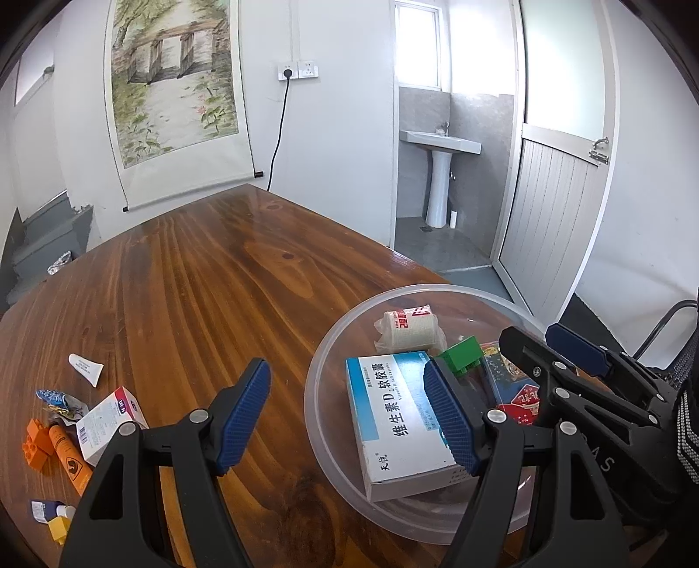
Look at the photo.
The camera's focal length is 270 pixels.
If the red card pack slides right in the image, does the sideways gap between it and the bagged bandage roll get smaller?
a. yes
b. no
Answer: b
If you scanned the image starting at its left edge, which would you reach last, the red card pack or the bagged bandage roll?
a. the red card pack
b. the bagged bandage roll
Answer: a
